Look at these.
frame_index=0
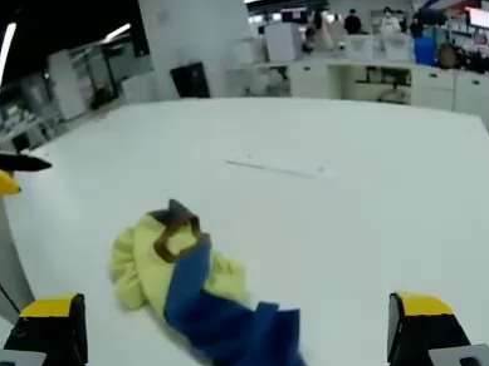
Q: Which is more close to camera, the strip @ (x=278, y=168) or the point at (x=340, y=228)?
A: the point at (x=340, y=228)
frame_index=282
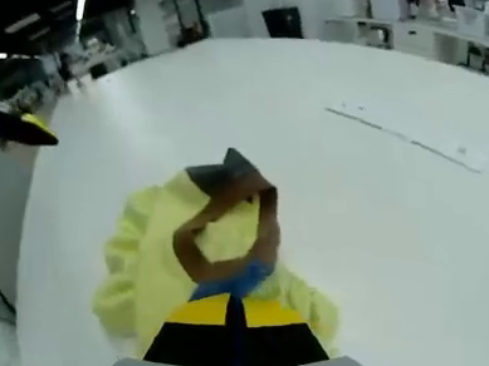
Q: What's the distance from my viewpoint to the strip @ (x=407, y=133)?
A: approximately 0.35 metres
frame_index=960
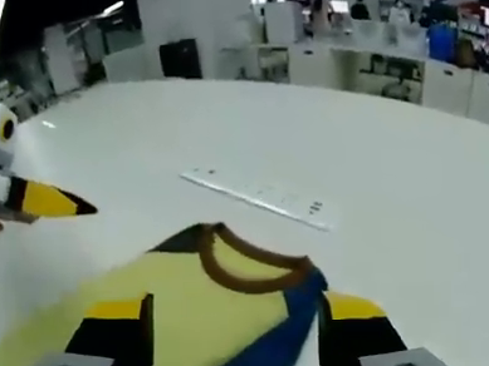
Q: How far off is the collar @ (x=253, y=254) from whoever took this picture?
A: approximately 0.31 metres
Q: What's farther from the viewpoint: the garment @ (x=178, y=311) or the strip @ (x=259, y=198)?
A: the strip
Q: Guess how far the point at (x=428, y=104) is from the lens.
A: approximately 1.61 metres
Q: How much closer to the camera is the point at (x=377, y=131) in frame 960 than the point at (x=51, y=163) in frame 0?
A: 0.55 metres
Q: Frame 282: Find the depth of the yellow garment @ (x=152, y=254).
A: approximately 0.20 metres
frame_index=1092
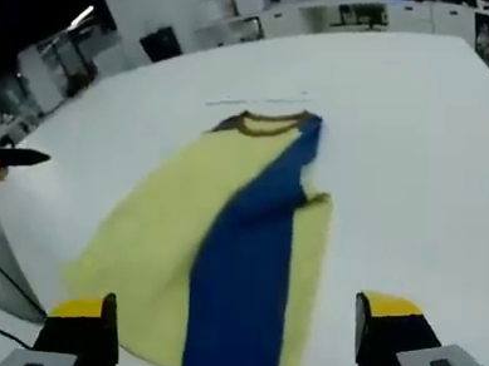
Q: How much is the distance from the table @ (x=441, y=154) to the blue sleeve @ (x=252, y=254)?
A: approximately 0.29 metres
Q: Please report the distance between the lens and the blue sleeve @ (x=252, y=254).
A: approximately 0.27 metres
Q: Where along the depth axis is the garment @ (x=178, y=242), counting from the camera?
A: approximately 0.31 metres
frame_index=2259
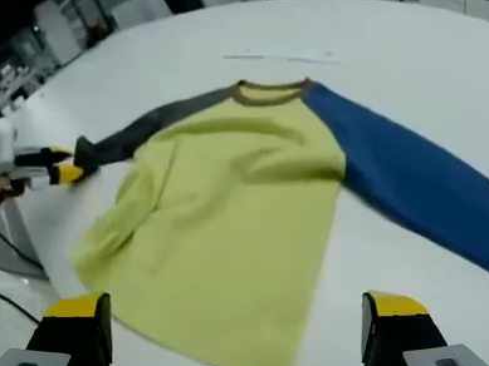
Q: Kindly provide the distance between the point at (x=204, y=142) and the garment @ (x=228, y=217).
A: approximately 0.14 metres
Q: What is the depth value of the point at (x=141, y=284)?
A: approximately 0.25 metres
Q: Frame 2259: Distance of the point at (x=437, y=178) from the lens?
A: approximately 0.23 metres
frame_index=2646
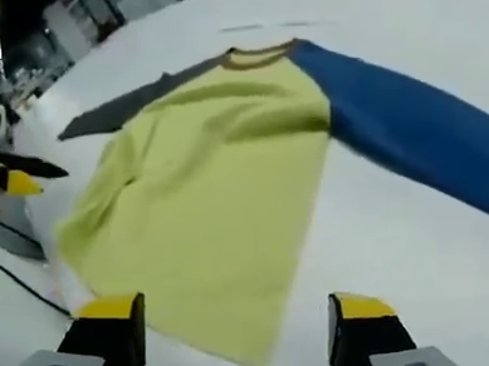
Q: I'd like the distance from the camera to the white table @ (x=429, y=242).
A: approximately 0.14 metres
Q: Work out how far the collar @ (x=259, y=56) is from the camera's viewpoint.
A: approximately 0.38 metres
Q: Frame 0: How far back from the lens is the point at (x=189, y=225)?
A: approximately 0.44 metres
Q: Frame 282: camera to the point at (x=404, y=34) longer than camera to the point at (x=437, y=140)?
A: yes
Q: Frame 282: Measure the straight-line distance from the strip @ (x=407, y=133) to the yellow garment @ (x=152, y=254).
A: approximately 0.38 metres
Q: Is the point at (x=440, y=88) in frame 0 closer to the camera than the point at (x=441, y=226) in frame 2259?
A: no
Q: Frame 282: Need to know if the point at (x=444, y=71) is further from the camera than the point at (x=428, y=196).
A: yes
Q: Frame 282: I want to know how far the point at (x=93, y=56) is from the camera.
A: approximately 4.62 metres
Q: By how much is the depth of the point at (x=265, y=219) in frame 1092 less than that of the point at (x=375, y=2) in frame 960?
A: 4.78 metres
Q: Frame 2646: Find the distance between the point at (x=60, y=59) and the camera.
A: approximately 4.10 metres
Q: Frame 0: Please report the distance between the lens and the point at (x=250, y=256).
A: approximately 0.41 metres
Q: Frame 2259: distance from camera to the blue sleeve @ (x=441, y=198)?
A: approximately 0.22 metres
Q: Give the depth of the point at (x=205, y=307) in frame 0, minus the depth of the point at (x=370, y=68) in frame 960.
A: -3.59 metres
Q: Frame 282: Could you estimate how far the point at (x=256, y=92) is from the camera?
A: approximately 0.60 metres
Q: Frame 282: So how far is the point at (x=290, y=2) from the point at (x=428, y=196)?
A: approximately 2.94 metres
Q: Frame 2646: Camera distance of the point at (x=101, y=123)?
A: approximately 0.47 metres
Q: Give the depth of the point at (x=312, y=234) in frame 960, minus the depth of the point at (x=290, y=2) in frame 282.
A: -2.07 metres
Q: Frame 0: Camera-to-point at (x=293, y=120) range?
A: approximately 0.90 metres
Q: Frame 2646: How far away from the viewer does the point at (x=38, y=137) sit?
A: approximately 0.71 metres
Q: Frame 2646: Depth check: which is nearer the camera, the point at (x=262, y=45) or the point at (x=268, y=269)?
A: the point at (x=268, y=269)
